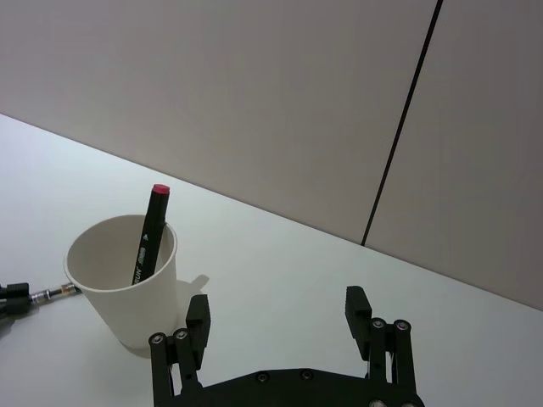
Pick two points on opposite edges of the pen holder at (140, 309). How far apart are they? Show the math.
Real size ≈ 12.1 cm
Edges: (120, 216), (120, 341)
Apparent size = 341 − 216 = 125 px
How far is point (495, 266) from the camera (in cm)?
37.4
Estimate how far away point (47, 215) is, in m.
0.48
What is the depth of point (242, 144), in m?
0.45
